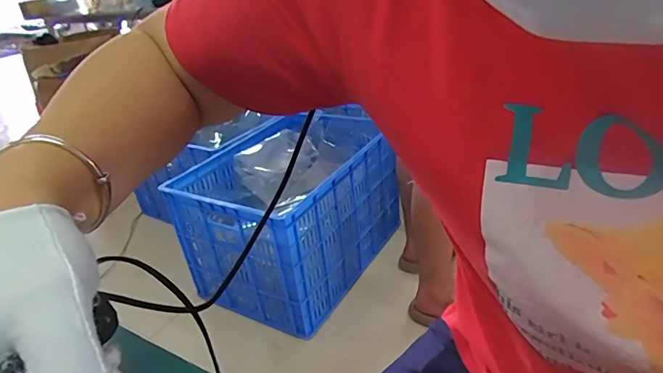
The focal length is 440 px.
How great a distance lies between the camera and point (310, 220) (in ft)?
3.69

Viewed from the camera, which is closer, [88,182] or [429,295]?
[88,182]

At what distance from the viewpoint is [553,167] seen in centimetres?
21.6

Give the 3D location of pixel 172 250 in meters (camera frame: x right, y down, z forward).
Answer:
(-0.462, 0.186, 1.289)

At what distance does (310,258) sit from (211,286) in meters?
0.41

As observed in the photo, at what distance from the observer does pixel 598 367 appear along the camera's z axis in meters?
0.24

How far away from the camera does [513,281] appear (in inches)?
9.18

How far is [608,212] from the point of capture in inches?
8.21

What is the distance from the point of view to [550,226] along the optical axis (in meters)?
0.21

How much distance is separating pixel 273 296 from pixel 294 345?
15.8cm

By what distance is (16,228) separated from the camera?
0.583ft

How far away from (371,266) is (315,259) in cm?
30.8

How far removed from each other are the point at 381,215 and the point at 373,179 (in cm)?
15.2

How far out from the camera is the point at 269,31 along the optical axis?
0.928 feet

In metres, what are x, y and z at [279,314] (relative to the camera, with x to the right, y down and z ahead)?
(-0.145, 0.357, 1.239)

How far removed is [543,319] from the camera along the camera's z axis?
0.23 m

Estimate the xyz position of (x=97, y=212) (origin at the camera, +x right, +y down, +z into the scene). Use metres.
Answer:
(-0.133, 0.015, 0.252)

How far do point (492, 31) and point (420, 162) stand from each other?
8.3cm

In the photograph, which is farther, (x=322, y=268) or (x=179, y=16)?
(x=322, y=268)

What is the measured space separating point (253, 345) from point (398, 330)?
43.8 cm

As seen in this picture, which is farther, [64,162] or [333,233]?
[333,233]

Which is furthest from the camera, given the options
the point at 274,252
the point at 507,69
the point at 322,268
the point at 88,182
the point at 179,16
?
the point at 322,268

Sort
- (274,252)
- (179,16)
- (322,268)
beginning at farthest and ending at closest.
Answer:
1. (322,268)
2. (274,252)
3. (179,16)
